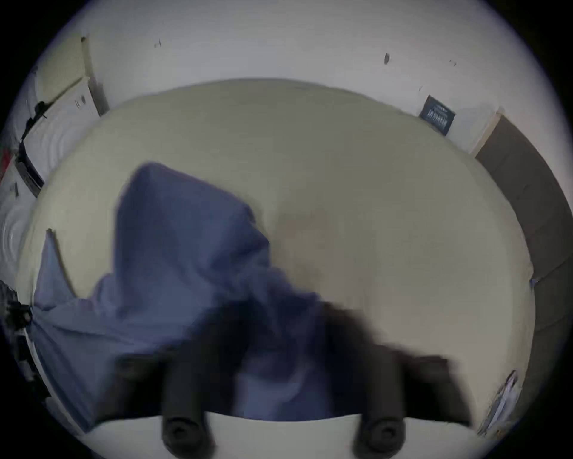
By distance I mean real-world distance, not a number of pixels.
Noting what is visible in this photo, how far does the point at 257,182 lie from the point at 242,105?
0.243 metres

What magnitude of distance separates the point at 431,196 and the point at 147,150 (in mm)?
456

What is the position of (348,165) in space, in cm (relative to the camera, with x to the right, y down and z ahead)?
(7.9, -8.2, 19.8)

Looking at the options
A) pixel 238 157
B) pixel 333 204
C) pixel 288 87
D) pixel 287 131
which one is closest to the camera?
pixel 333 204

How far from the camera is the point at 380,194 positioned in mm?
181

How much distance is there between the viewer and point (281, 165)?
18.8 centimetres

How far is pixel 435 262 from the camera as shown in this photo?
0.145 m

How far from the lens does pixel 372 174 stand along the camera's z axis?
0.639 ft

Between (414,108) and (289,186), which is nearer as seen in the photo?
(289,186)

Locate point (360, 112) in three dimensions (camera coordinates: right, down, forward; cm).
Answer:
(17.6, -28.1, 31.9)

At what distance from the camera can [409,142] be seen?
0.274 metres

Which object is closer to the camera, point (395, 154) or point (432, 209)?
point (432, 209)

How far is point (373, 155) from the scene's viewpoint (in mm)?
218

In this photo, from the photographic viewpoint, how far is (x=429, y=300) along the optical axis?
0.128 m

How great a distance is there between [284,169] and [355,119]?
9.63 inches

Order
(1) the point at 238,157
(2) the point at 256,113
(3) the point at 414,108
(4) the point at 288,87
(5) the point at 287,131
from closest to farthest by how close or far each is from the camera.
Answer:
(1) the point at 238,157 → (5) the point at 287,131 → (2) the point at 256,113 → (4) the point at 288,87 → (3) the point at 414,108

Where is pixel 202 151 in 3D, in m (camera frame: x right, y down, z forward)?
(-0.112, -0.106, 0.194)

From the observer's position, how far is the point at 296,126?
0.784ft

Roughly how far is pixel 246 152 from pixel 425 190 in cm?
26.1

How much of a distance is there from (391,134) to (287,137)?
9.49 inches

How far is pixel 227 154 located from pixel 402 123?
1.553ft

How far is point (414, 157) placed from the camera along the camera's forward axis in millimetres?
239

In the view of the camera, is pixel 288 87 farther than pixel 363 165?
Yes
